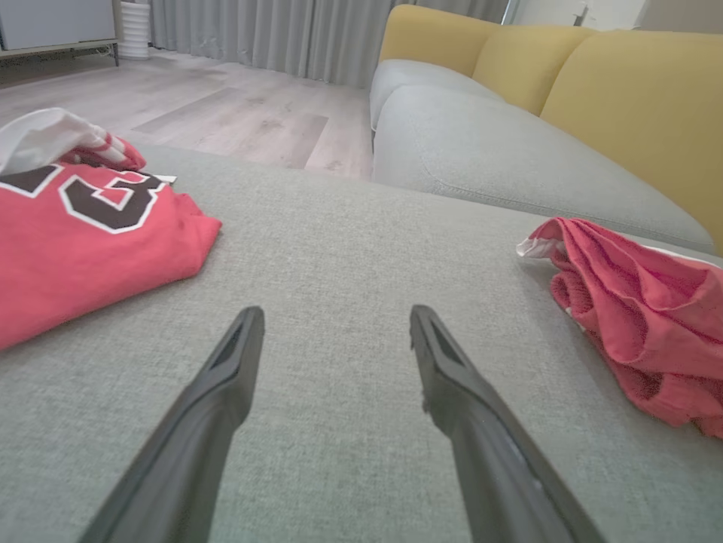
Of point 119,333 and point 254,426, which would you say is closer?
point 254,426

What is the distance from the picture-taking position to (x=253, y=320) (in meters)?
0.09

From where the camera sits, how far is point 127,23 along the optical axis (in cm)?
244.0

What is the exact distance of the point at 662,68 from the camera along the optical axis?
3.117 ft

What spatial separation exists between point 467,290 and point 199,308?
0.17 meters

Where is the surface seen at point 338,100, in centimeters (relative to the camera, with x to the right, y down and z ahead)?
(-17.0, -124.3, 272.8)

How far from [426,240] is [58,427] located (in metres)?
0.25

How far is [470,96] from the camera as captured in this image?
4.079 ft

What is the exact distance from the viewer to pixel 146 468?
0.06 metres

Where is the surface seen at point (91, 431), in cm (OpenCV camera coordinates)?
(-10.4, 6.2, 13.0)

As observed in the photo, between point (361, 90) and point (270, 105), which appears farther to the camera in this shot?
point (361, 90)

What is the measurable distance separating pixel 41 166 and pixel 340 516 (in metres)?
0.23

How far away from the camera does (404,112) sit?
1.06 m

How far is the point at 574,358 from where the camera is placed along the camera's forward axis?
0.21 metres

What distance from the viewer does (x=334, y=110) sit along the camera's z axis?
2.44m

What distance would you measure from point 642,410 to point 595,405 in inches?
1.06

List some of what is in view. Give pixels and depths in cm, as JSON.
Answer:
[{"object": "garment", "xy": [681, 332], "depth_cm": 17.2}, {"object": "jersey", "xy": [57, 248], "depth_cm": 16.3}]

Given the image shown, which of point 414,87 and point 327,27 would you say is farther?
point 327,27
